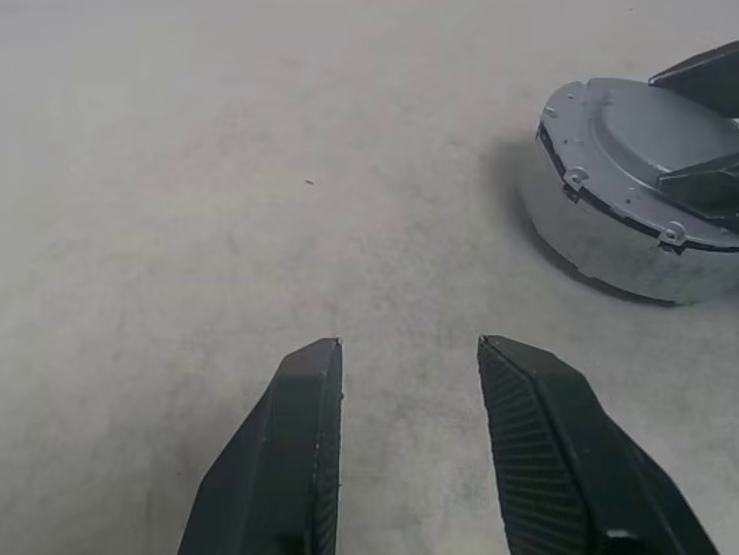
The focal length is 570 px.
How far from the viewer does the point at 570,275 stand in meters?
0.20

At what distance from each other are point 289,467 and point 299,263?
0.405 feet

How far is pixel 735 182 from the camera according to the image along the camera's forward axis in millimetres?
166

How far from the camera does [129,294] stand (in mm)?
164

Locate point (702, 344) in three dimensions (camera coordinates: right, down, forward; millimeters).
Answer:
(109, 22, 189)

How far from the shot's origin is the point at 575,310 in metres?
0.19

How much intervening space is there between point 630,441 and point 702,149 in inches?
6.21

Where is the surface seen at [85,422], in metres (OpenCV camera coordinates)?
(-0.070, 0.036, 0.136)

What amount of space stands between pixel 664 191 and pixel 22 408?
0.19m

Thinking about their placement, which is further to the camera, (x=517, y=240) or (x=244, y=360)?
(x=517, y=240)

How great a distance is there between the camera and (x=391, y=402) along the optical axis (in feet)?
0.51

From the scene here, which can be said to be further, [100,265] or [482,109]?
[482,109]

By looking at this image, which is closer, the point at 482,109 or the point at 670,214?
the point at 670,214

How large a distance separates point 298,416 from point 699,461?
140 mm

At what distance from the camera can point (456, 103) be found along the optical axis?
0.26 metres

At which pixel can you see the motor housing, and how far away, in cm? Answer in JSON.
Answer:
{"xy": [615, 237], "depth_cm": 17.9}

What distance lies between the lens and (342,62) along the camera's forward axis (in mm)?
274

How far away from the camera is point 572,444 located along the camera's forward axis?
0.07 m
